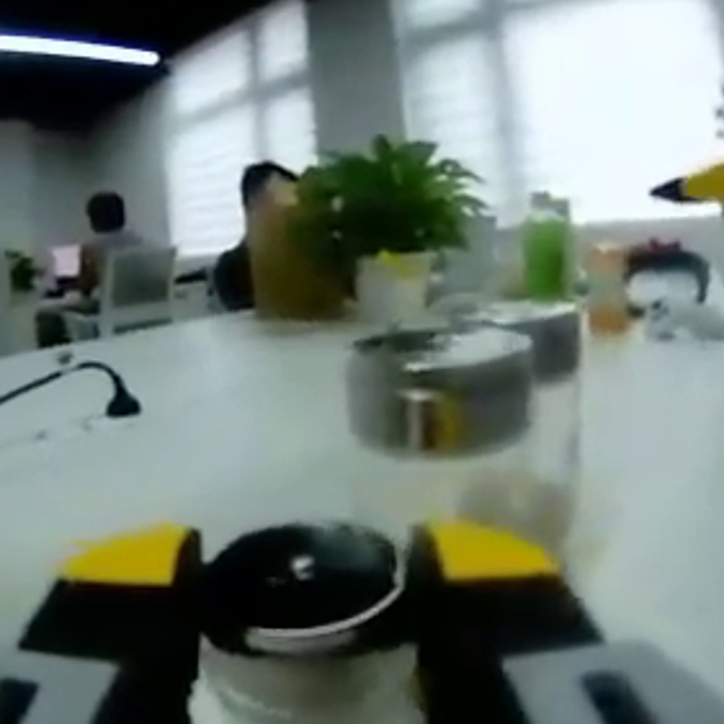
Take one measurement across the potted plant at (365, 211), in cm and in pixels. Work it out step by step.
Physical size ≈ 29.3 cm
Edges: (305, 176), (434, 252)
Apparent size = √((434 - 305)² + (252 - 176)²) = 150 px
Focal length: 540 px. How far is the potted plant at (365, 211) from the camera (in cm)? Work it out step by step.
Distance = focal length · physical size / apparent size = 540 · 29.3 / 150 = 105.5 cm
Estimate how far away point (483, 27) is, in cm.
242.2
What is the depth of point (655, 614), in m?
0.151
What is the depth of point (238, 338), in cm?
98.4
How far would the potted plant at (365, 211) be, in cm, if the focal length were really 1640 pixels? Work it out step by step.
Distance = focal length · physical size / apparent size = 1640 · 29.3 / 150 = 320.3 cm
